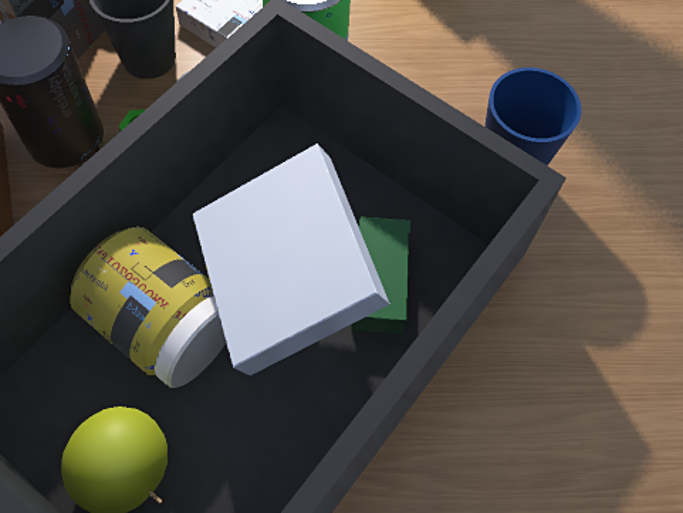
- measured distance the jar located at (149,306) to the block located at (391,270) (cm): 18.1
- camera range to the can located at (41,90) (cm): 57.0
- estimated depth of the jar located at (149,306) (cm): 53.2
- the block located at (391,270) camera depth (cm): 60.1
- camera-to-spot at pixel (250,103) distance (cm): 64.6
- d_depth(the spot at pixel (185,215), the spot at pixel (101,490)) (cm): 14.9
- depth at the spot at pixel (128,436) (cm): 50.7
